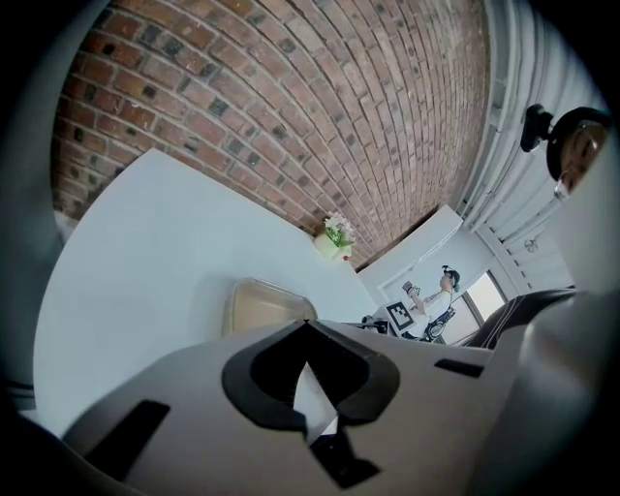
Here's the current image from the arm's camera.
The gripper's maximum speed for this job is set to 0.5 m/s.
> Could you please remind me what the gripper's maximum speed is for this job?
The gripper's maximum speed for this job is 0.5 m/s.
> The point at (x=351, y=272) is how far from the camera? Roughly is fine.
916mm
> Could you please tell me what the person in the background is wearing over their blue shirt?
The person's shirt is actually white, not blue, and there appear to be dark straps or gear worn with it.
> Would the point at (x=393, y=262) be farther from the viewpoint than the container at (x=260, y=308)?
yes
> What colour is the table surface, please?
The table surface is white.
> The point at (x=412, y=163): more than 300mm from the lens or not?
yes
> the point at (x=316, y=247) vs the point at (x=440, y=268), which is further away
the point at (x=440, y=268)
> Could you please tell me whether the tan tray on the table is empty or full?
The tan tray looks empty.
